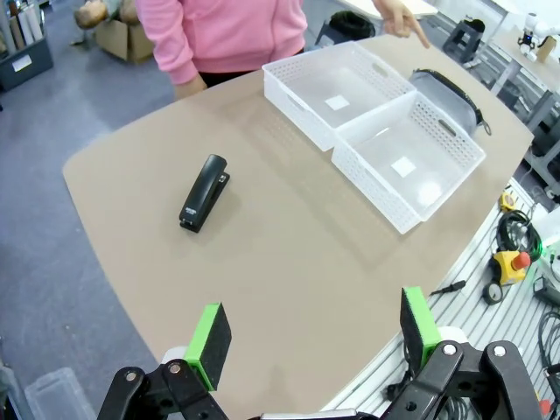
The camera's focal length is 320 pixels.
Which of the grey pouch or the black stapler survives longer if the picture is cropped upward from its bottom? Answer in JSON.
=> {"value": "the grey pouch"}
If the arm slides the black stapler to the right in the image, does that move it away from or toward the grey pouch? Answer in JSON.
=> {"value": "toward"}
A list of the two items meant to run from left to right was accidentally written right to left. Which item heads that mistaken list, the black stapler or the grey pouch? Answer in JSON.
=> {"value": "the grey pouch"}
